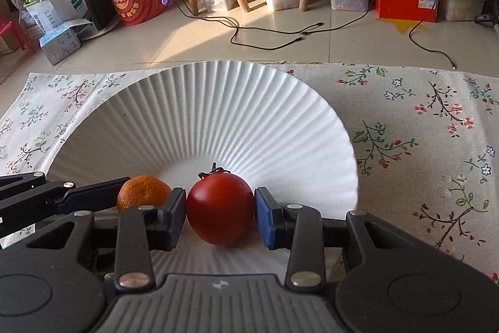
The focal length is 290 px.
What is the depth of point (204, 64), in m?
0.229
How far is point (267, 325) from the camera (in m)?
0.040
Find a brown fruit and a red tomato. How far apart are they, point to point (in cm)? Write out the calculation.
Brown fruit: at (142, 190), depth ~ 16.7 cm
Red tomato: at (220, 202), depth ~ 13.8 cm
Difference in the image plane ~ 4.6 cm
Depth difference = 16.7 - 13.8 = 2.9 cm
Distance = sqrt(difference in the image plane**2 + depth difference**2) = sqrt(4.6**2 + 2.9**2) = 5.4 cm
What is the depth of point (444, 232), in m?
0.127
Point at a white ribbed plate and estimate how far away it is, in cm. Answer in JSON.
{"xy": [248, 117], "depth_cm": 20.4}
